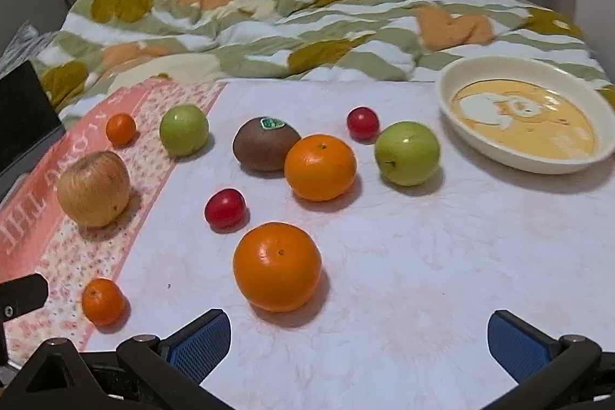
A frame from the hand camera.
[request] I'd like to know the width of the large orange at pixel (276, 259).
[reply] 2 inches.
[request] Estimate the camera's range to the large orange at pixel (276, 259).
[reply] 10 inches.
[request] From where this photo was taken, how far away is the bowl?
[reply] 17 inches.
